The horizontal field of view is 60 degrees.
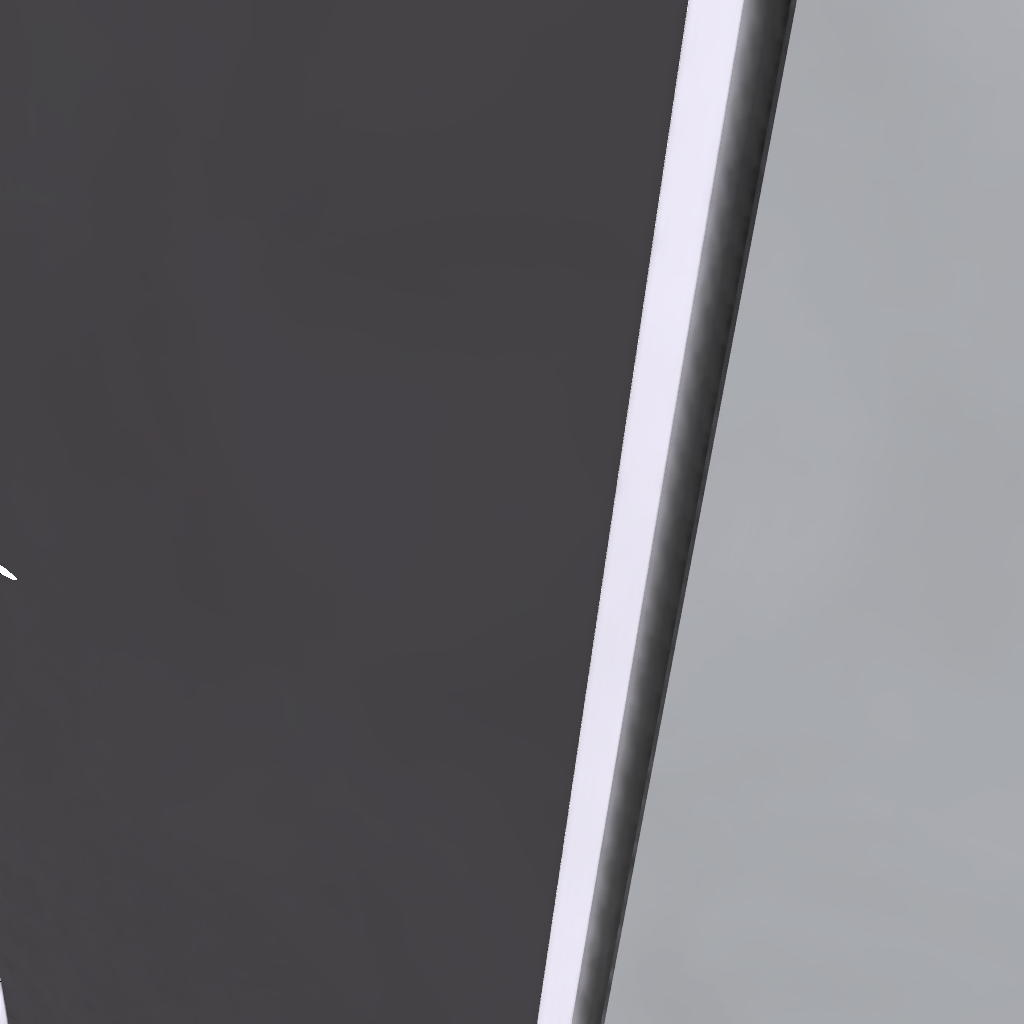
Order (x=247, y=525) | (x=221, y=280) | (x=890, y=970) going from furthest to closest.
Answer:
(x=247, y=525) > (x=221, y=280) > (x=890, y=970)

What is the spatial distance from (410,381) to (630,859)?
0.47 metres

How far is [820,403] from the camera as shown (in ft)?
1.64

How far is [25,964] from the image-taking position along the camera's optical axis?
118.8cm

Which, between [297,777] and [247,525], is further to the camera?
[297,777]

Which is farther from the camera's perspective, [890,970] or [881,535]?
[890,970]

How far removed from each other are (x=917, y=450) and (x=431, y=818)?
1.593 ft

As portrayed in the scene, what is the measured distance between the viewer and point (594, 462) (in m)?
0.58

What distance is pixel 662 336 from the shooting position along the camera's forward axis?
1.736 ft

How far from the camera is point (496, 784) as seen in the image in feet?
2.29

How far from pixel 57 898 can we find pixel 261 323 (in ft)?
2.74

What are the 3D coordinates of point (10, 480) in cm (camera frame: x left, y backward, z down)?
(49.8, -88.0, -3.1)

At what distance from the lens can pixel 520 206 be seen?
0.55 meters

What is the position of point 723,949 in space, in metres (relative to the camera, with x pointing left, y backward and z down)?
(-0.153, -0.642, 0.317)

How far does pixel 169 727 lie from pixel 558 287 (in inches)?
23.84

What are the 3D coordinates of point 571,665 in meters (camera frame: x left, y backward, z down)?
(-0.042, -0.631, 0.109)

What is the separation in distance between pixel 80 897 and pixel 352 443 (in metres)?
0.76

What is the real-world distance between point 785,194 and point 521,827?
1.625 ft

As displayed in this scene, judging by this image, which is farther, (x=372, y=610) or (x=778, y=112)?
(x=372, y=610)

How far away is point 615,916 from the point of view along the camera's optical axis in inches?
31.18

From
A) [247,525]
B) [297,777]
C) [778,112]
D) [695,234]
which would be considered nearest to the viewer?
[778,112]

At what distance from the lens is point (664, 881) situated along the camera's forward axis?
2.128ft

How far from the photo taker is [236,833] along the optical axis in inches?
34.59
